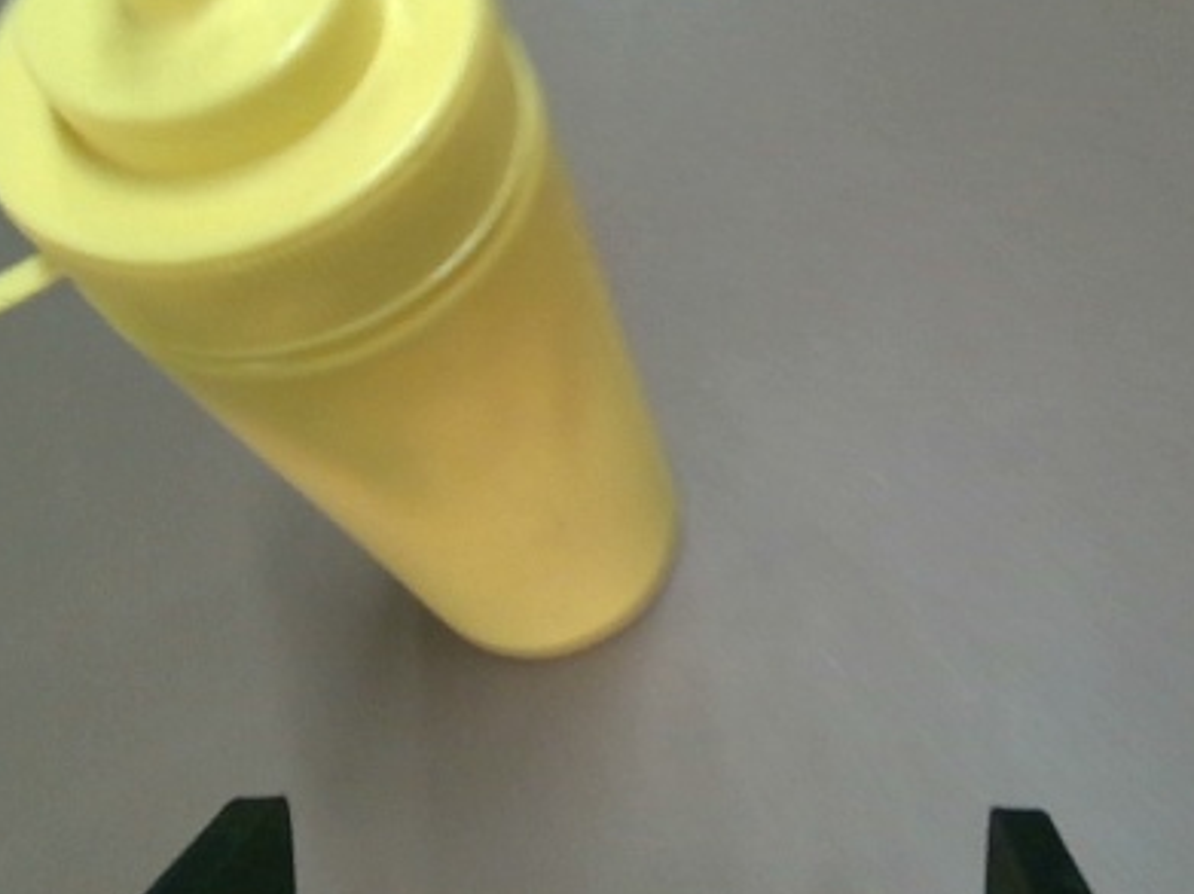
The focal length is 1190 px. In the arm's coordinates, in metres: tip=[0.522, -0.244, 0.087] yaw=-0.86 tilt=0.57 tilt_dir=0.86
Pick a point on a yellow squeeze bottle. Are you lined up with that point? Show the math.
Yellow squeeze bottle: pixel (264, 117)
Going straight down, the gripper lands at: (716, 877)
Gap right in the image ~ -0.031 m
Gap up in the image ~ 0.066 m
Image right, in the arm's axes = (cos(yaw), sin(yaw)) = (cos(-0.86), sin(-0.86)) = (0.652, -0.758)
Image up, in the arm's axes = (-sin(yaw), cos(yaw)) = (0.758, 0.652)
Move = gap right * image right + gap up * image up = -0.031 * (0.652, -0.758) + 0.066 * (0.758, 0.652) = (0.030, 0.067) m
Target = tip + move = (0.522, -0.244) + (0.030, 0.067) = (0.552, -0.177) m
Length of the move = sqrt(0.030**2 + 0.067**2) = 0.073 m
Lined up (within 0.02 m)? 0.073 >= 0.02, so no
